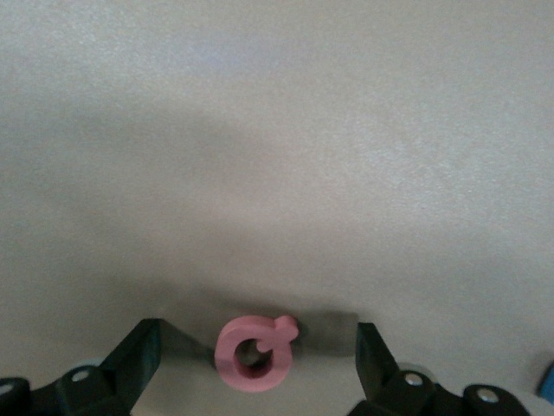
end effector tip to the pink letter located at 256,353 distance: 1.5 cm.
